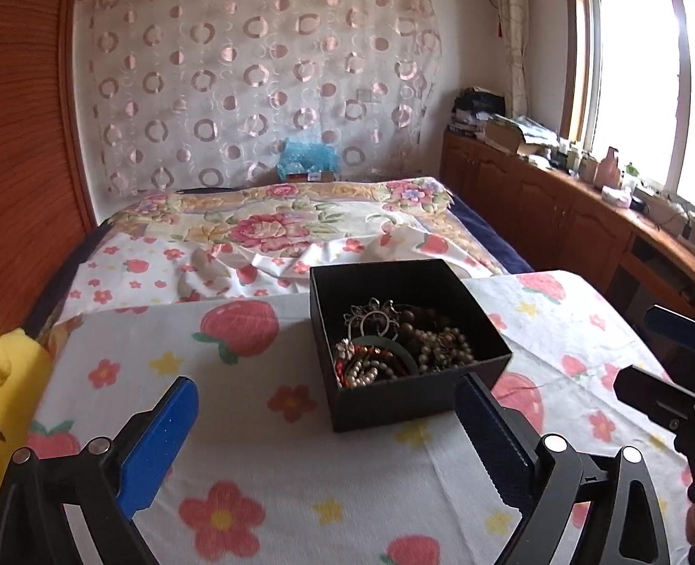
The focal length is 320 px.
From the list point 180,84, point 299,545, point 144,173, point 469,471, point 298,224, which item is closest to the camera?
point 299,545

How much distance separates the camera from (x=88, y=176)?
1.503m

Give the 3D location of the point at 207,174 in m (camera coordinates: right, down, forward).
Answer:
(-0.880, -0.690, 1.807)

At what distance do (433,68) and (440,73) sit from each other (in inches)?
2.96

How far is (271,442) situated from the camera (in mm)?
194

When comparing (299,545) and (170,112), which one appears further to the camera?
(170,112)

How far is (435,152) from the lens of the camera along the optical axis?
6.886 feet

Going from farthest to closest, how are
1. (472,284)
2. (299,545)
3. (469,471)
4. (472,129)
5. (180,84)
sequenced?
(472,129), (180,84), (472,284), (469,471), (299,545)

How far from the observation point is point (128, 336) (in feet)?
0.839

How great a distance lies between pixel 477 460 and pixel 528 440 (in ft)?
0.509

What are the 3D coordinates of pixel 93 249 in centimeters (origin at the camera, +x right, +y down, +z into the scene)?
(-80.0, -11.0, 77.0)

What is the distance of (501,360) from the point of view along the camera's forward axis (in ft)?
0.643

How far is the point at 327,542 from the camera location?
0.459 ft

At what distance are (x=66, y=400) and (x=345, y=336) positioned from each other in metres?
0.266

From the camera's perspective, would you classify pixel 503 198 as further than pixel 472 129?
No

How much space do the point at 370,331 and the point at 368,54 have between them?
1.978m

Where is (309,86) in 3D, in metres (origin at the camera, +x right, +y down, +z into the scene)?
(-0.217, -1.203, 1.684)

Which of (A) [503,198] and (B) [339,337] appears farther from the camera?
(A) [503,198]

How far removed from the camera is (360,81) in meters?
1.714

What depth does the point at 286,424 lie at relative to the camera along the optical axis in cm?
20.7

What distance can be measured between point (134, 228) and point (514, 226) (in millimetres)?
1776

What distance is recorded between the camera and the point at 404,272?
11.31 inches

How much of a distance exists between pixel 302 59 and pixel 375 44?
465 mm
